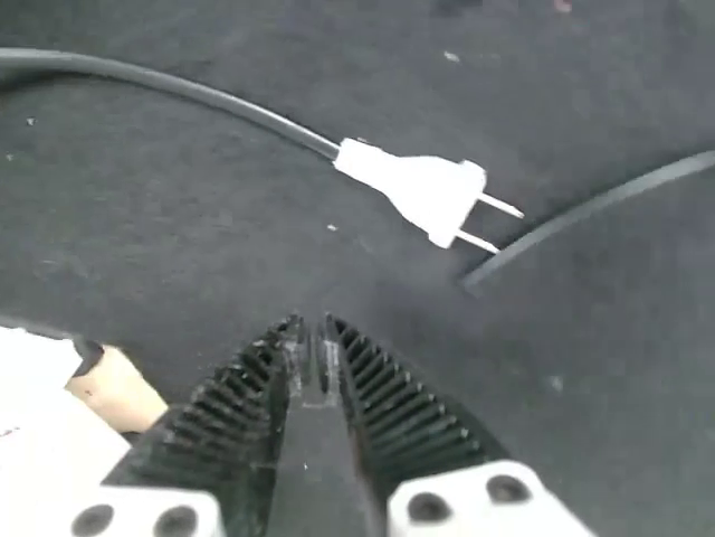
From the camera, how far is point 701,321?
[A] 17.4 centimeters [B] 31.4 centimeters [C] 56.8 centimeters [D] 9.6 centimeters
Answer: A
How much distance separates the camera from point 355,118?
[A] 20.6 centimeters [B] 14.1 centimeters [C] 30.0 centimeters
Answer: B
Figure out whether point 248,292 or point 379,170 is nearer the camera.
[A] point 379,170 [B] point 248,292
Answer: A
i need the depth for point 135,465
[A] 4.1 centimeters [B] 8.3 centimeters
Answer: B
